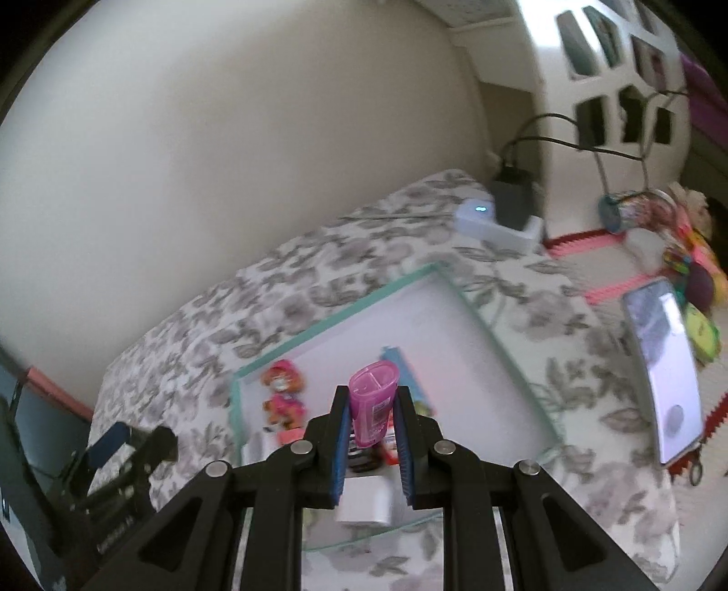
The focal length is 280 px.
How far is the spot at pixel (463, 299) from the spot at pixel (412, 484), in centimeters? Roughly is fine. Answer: 23
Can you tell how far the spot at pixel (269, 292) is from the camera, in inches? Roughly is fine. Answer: 18
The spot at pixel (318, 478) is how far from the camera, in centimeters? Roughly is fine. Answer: 7
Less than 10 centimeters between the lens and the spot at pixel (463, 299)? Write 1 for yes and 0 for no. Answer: 0
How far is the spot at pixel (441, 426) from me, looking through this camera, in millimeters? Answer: 231
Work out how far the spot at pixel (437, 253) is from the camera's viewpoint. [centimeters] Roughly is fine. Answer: 35
